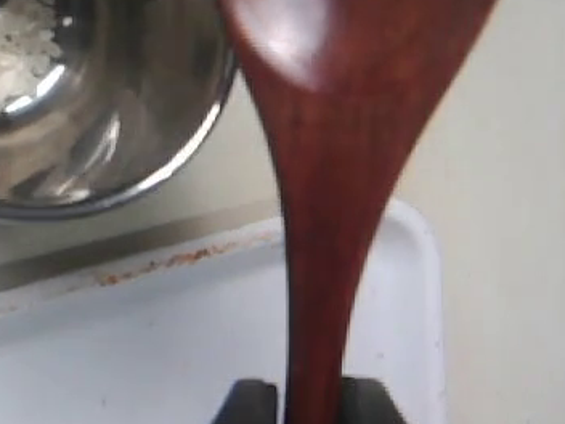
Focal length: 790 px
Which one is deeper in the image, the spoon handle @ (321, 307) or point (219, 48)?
Point (219, 48)
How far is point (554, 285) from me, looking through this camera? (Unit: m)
0.31m
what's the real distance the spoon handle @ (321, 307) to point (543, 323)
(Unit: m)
0.24m
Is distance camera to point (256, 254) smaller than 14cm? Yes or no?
No
